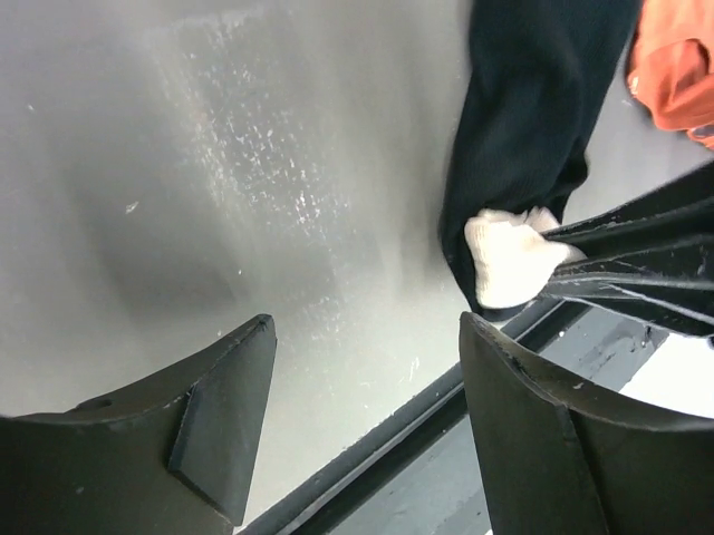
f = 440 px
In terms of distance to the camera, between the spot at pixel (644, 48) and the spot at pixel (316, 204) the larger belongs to the spot at pixel (644, 48).
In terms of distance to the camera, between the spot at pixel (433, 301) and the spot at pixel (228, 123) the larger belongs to the spot at pixel (433, 301).
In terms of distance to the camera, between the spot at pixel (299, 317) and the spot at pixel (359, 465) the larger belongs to the spot at pixel (359, 465).
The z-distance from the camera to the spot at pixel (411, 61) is 0.167 meters.
